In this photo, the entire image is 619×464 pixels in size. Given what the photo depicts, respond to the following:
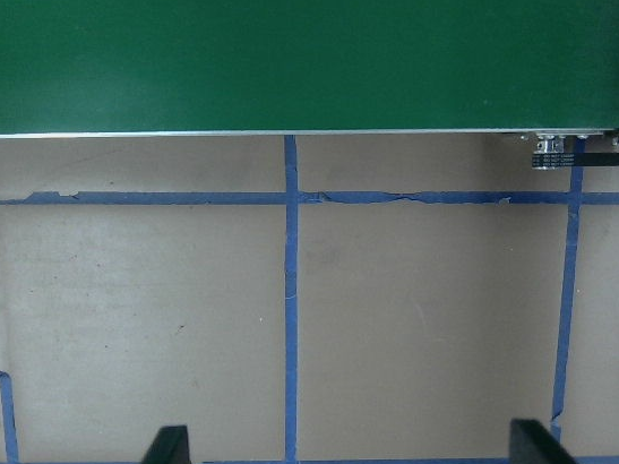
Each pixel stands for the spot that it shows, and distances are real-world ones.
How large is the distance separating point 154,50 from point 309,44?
0.104 m

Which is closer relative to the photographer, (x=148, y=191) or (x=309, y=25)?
(x=309, y=25)

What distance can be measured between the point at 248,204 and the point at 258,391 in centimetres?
16.6

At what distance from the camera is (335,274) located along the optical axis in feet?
1.485

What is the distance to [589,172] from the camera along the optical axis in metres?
0.447

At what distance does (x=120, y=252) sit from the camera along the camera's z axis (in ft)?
1.458

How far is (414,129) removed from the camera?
0.364m

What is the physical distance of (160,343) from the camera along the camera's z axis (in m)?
0.456

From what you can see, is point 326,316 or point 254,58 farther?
point 326,316

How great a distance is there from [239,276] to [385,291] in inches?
4.99

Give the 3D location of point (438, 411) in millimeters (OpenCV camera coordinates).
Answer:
(116, 162, 472)

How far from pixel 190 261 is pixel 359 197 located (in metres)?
0.153

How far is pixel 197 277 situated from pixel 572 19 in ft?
1.118

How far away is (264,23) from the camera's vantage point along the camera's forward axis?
1.162ft

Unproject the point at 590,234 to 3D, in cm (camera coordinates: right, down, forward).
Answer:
(24.2, 0.2, 45.4)

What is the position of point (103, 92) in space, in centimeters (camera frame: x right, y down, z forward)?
(-13.9, -9.4, 35.5)

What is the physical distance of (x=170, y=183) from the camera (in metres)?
0.438

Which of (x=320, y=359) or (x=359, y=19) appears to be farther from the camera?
(x=320, y=359)

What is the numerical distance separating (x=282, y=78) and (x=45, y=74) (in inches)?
6.23

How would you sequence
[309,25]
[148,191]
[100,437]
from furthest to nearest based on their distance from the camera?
[100,437] → [148,191] → [309,25]

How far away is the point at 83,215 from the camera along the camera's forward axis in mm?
439

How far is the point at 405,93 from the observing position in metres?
0.361

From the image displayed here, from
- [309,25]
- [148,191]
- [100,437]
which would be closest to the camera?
[309,25]
